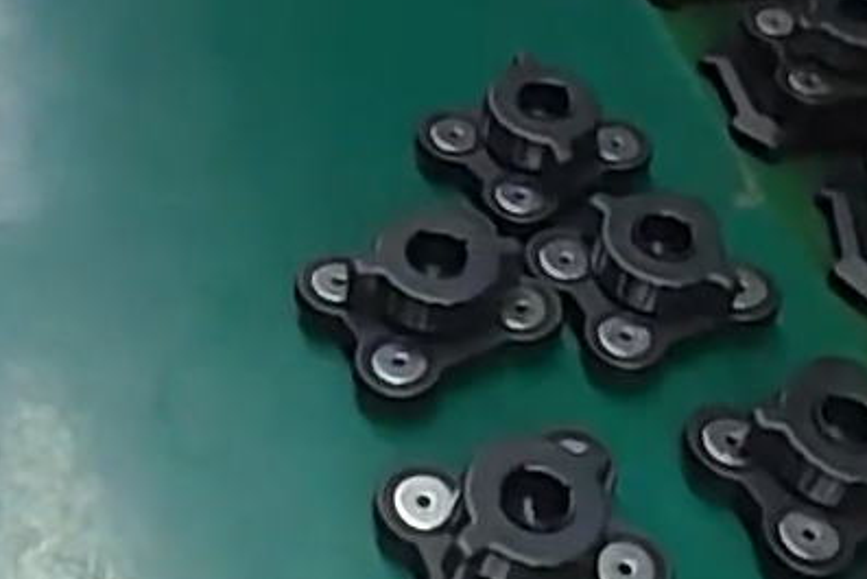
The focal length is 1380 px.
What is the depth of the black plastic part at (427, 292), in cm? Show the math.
Opposite edges: (328, 333), (518, 244)
Actual span: about 5.5 cm
Span in the image = sqrt((518 - 328)^2 + (333 - 244)^2) = 210 px
Depth = focal length * actual span / span in the image = 1380 * 5.5 / 210 = 36.1 cm
